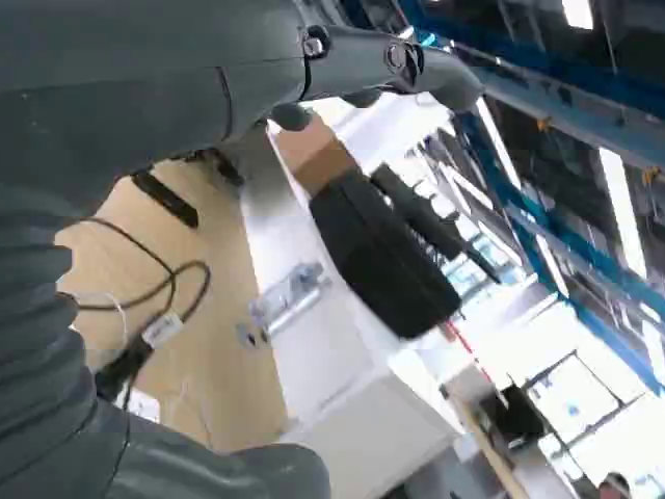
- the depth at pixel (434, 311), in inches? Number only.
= 24.6
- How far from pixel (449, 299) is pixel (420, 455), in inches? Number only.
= 8.3
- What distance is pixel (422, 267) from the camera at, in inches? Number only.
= 23.6
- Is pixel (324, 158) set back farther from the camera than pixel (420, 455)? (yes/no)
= yes
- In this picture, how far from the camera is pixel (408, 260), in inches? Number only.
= 23.4
